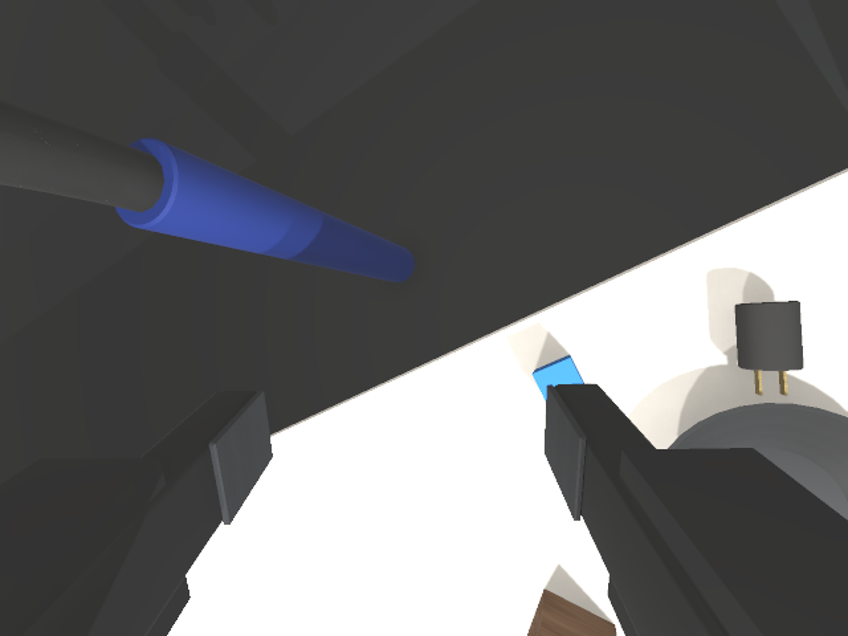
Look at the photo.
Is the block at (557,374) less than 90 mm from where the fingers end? no
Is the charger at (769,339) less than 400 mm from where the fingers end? yes
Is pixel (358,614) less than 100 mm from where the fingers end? no
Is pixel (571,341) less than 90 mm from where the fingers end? no
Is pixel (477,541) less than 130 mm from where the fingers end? no
